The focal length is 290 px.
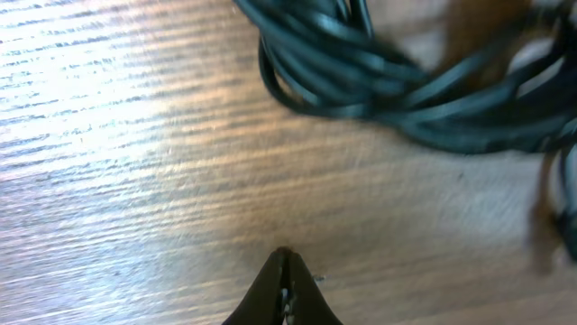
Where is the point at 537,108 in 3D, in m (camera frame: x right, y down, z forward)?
(0.069, -0.015, 0.080)

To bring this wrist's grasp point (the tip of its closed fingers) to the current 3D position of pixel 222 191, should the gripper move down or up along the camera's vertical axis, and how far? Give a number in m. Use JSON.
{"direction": "up", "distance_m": 0.025}

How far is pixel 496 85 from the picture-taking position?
8.1 cm

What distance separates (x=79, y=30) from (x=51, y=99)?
0.02 metres

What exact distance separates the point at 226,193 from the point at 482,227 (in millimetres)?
87

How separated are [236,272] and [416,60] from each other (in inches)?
3.34

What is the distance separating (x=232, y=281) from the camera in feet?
0.32

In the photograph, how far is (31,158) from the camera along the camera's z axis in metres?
0.08

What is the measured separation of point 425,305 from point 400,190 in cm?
4.9

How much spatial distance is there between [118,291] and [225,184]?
5.2 centimetres

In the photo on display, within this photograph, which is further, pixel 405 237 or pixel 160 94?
pixel 405 237

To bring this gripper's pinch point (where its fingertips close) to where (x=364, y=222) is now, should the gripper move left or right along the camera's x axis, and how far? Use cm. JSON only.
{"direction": "right", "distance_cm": 2.6}

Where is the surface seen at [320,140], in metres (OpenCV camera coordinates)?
(0.009, -0.007, 0.086)

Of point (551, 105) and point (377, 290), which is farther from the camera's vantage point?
point (377, 290)

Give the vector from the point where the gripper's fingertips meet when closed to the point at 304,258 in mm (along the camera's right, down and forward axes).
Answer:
(6, -2, 2)

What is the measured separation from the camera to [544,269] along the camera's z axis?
108mm

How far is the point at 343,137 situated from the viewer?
3.39 inches

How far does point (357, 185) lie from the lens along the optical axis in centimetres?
9.1

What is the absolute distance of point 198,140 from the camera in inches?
3.26

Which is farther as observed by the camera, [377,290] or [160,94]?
[377,290]

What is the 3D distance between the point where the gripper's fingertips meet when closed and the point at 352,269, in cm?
2.3

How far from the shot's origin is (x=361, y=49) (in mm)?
75

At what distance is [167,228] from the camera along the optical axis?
0.09 metres

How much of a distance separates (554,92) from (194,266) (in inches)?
4.66

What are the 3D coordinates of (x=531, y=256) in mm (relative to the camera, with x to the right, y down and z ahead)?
(88, 34, 105)
